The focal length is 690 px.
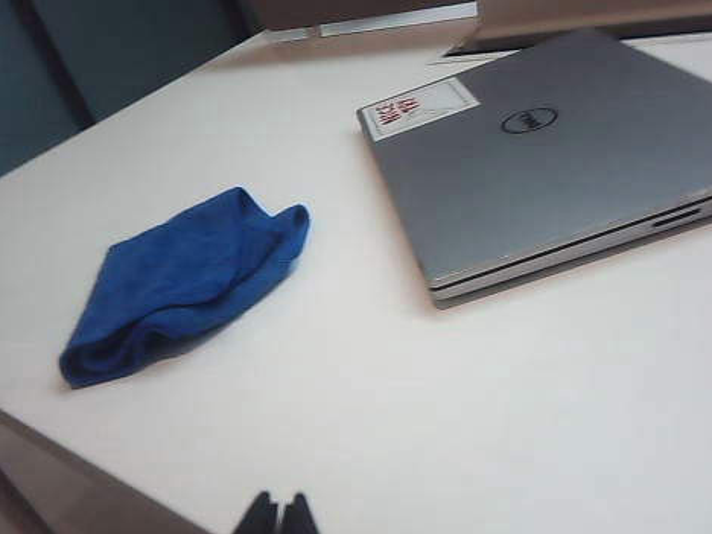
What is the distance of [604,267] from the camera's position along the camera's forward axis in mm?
365

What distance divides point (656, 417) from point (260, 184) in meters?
0.413

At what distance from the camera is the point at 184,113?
909 millimetres

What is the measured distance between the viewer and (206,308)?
0.426m

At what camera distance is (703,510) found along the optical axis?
23.8 cm

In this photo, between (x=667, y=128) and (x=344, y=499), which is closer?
(x=344, y=499)

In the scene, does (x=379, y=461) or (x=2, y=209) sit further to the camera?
(x=2, y=209)

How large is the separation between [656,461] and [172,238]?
36.9cm

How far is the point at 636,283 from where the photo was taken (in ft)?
1.134

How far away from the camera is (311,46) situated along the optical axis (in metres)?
1.011

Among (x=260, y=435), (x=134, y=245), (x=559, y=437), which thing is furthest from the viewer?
(x=134, y=245)

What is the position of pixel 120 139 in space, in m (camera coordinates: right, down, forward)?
(-0.306, -0.166, 0.895)

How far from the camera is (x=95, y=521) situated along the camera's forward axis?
137.8 centimetres

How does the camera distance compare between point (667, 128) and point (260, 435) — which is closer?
point (260, 435)

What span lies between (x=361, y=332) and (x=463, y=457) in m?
0.110

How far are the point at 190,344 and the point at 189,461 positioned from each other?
0.336 feet

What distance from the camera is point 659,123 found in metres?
0.437

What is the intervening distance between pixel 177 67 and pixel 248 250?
296.7 centimetres

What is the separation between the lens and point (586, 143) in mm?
445

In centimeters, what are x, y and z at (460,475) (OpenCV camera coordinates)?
(4.2, 8.4, 28.1)

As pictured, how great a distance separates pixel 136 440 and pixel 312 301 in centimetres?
12.7

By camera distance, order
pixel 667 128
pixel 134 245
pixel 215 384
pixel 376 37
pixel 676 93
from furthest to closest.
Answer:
pixel 376 37
pixel 134 245
pixel 676 93
pixel 667 128
pixel 215 384

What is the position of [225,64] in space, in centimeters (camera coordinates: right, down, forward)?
(-20.5, -31.9, 108.2)
